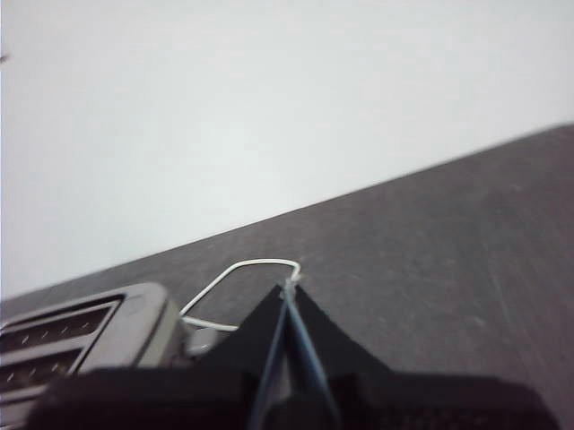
Please compare the spot at pixel (333, 344) and the spot at pixel (197, 417) and say which is nearer to the camera.
Options: the spot at pixel (333, 344) | the spot at pixel (197, 417)
Answer: the spot at pixel (197, 417)
Please compare the spot at pixel (112, 255) and the spot at pixel (404, 24) and say which is nearer to the camera.
Options: the spot at pixel (404, 24) | the spot at pixel (112, 255)
Answer: the spot at pixel (404, 24)
Please compare the spot at pixel (421, 303) and the spot at pixel (427, 85) and say which is nearer to the camera.
Options: the spot at pixel (427, 85) | the spot at pixel (421, 303)
Answer: the spot at pixel (421, 303)
